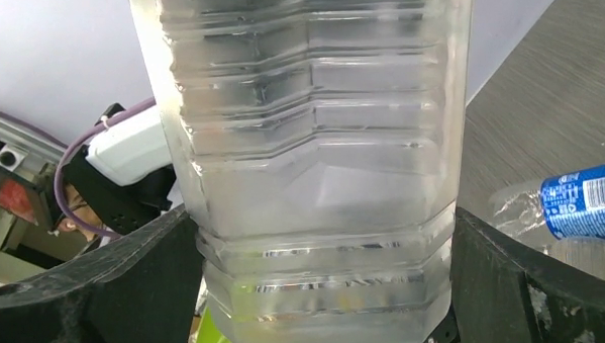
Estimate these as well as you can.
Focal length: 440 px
How far into the scene is the spot at x=59, y=146, counting from the camera? Use cm. Leave out the unit. 78.2
How far into the scene is the spot at x=114, y=210, counting from the camera? Use cm. Leave out the unit. 46.8
How far into the scene is the spot at x=109, y=147, counting from the camera? Use cm. Leave out the unit. 42.0
How far into the scene is the spot at x=371, y=78, counting from the camera? Use cm. Leave out the unit. 10.6
How far into the scene is the spot at x=359, y=174, counting from the camera? Use cm. Leave out the unit. 11.6
How far into the scene is the spot at x=185, y=58, counting from the camera? Use cm. Leave out the unit. 10.5
What's the distance from my viewpoint to the spot at x=578, y=306? Use cm. Leave out the unit. 6.0
